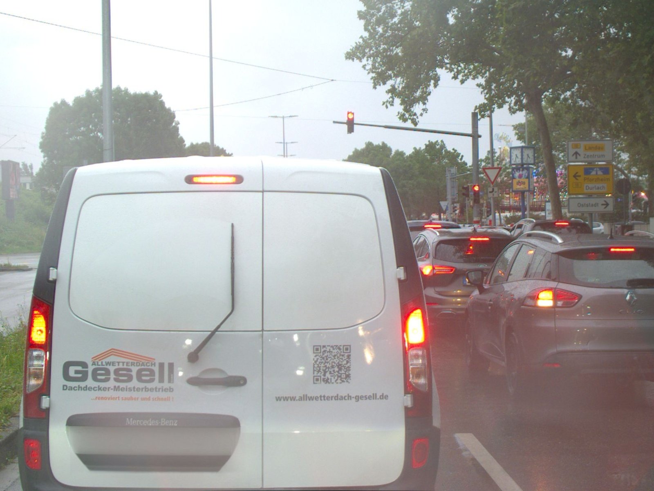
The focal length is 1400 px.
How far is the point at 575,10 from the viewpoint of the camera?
1480 inches

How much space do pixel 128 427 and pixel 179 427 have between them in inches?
8.0

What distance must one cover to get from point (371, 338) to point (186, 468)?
0.88 meters

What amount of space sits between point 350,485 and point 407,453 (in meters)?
0.26

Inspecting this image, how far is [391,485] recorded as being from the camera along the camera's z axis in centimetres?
551

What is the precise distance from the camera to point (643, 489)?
11382 millimetres

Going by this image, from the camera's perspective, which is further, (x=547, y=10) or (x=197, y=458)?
(x=547, y=10)

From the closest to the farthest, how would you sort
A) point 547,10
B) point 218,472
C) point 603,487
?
point 218,472
point 603,487
point 547,10

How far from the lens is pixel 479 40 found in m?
45.0

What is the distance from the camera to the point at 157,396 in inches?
216

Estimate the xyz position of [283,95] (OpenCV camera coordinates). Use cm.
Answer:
(-17, -58, 547)

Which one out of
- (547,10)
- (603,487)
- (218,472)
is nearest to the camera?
(218,472)

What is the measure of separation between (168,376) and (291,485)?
0.64 metres

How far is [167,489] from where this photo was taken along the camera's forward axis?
544 centimetres

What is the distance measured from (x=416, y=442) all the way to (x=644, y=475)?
20.9 ft

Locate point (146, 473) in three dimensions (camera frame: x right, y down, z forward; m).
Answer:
(-0.71, 0.88, 5.47)

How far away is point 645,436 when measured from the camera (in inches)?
454

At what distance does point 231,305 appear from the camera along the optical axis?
5.48m

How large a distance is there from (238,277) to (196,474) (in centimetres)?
78

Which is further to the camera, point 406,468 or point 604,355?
point 604,355

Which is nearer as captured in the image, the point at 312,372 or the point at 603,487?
the point at 312,372

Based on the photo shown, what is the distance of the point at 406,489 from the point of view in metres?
5.52

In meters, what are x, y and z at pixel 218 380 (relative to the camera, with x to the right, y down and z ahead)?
(-0.42, 0.52, 5.46)
